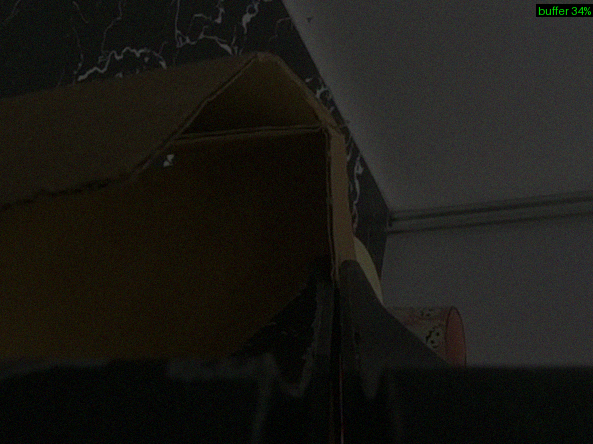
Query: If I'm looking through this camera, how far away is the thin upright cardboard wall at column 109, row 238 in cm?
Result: Approximately 20.9 centimetres.
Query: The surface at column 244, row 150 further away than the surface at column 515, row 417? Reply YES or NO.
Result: YES.
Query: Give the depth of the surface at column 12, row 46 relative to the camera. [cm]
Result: Approximately 27.1 centimetres.
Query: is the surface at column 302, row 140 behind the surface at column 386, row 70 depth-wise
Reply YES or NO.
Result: NO.
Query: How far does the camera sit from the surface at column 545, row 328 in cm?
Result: Approximately 63.7 centimetres.
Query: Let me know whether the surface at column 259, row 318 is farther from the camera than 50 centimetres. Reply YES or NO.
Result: NO.
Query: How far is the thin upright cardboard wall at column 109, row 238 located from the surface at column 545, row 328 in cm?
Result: Approximately 58.7 centimetres.
